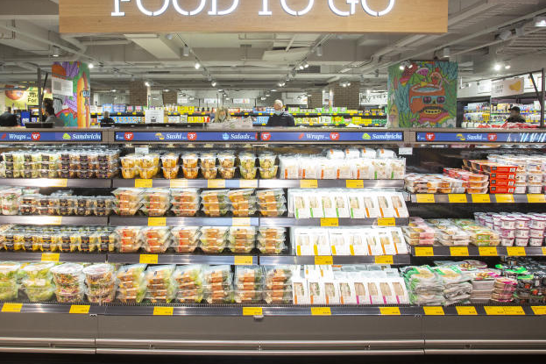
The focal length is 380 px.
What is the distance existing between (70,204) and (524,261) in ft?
12.8

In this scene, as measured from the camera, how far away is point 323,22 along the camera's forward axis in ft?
8.52

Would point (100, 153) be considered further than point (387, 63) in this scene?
No

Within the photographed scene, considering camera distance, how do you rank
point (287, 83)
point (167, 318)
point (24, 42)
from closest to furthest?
point (167, 318), point (24, 42), point (287, 83)

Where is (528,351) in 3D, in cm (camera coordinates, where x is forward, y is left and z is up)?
(310, -188, -123)

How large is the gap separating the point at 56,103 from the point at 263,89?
64.6 feet

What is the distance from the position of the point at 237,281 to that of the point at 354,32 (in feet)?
6.82

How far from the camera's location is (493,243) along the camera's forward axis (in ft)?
10.7

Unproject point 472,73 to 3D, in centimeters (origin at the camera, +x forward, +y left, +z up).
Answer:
(1574, -797, 442)

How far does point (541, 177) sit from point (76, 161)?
380 cm

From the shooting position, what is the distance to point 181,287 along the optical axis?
10.1ft

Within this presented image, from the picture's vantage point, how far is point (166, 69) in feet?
49.8

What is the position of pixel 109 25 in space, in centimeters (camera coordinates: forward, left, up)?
(250, 114, 109)

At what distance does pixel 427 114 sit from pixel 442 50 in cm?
225

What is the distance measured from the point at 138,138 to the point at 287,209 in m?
1.38

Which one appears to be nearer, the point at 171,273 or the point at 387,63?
the point at 171,273

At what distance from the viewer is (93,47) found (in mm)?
11689

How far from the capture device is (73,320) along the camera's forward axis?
2861 millimetres

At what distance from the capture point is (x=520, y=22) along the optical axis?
790cm

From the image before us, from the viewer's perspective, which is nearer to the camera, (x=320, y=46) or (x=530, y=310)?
(x=530, y=310)

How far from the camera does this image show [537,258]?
3.75 meters

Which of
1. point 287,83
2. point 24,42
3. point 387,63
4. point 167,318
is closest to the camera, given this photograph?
point 167,318

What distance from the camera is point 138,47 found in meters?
11.8
